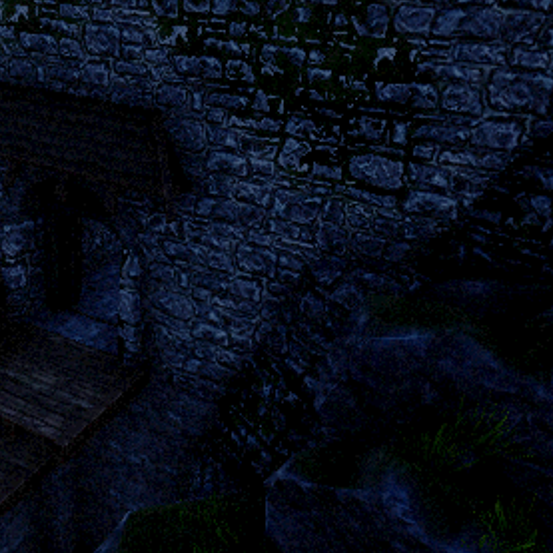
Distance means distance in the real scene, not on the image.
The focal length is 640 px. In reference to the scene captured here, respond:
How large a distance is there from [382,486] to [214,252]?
5.51 metres

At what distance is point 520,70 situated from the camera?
9.34m

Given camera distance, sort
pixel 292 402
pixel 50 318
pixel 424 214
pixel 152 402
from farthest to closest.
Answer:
pixel 50 318 → pixel 152 402 → pixel 292 402 → pixel 424 214

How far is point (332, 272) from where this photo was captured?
1116cm

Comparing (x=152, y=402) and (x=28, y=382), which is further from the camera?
(x=152, y=402)

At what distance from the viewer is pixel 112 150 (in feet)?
37.8

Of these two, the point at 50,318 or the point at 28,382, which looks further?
the point at 50,318

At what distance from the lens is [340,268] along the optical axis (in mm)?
11136

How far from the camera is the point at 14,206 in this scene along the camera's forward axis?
13360 mm

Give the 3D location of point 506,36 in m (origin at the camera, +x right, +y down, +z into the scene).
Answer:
(3.04, -3.27, 9.24)

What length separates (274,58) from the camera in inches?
409

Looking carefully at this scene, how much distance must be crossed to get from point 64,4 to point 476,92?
7.35 metres

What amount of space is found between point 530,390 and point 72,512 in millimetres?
12246

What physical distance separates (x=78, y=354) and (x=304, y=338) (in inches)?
211

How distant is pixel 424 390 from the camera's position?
29.1 ft

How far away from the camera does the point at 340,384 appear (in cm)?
950

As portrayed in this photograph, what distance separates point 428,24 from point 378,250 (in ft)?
11.6

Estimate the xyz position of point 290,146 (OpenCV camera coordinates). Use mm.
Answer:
(169, -2183, 10841)

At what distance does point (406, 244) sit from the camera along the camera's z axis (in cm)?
1078

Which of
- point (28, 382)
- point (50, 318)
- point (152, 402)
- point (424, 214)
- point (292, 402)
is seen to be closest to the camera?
point (424, 214)

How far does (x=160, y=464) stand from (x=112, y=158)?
23.6ft

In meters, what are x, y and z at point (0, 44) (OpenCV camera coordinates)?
(-5.59, -4.70, 12.13)
